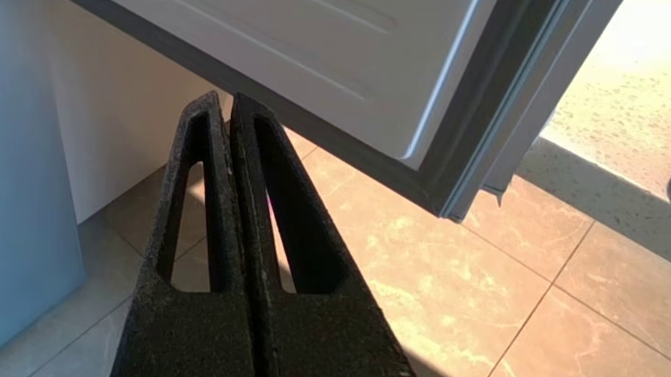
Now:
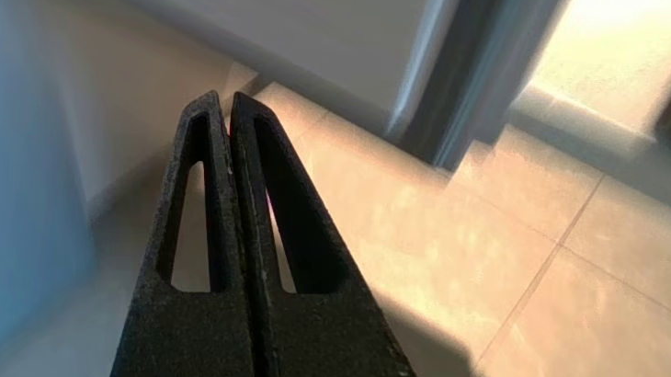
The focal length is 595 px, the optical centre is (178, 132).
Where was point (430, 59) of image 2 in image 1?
[441, 109]
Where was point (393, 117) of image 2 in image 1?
[400, 164]
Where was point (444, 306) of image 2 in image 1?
[436, 343]
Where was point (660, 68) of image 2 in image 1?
out of view
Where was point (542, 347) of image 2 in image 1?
out of view
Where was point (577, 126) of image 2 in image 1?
[588, 181]
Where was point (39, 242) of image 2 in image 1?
[27, 265]
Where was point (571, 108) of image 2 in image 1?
[582, 163]
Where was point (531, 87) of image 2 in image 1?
[541, 139]
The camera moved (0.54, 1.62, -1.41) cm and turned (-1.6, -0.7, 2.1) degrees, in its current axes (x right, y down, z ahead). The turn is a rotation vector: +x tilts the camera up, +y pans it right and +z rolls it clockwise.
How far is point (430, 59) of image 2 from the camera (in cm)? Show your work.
In image 1: (441, 109)
Lens distortion: small
Without the rotation = (441, 109) rotated by (1.6, 0.7, -2.1) degrees = (449, 82)
Shift in y = 82 − 59 = 23 px
Pixels from centre = 82 − 132 = -50 px
Depth = (focal length × move down − pixels from centre × move ahead) ÷ shift = (595 × 1.62 − (-50) × (-1.41)) ÷ 23 = (963.9 − 70.5) ÷ 23 = 893.4 ÷ 23 = 38.8 cm
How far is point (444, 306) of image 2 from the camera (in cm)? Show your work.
In image 1: (436, 343)
Lens distortion: small
Without the rotation = (436, 343) rotated by (1.6, 0.7, -2.1) degrees = (449, 316)
Shift in y = 316 − 306 = 10 px
Pixels from centre = 316 − 132 = 184 px
Depth = (focal length × move down − pixels from centre × move ahead) ÷ shift = (595 × 1.62 − 184 × (-1.41)) ÷ 10 = (963.9 − (-259.44)) ÷ 10 = 1223.34 ÷ 10 = 122.3 cm
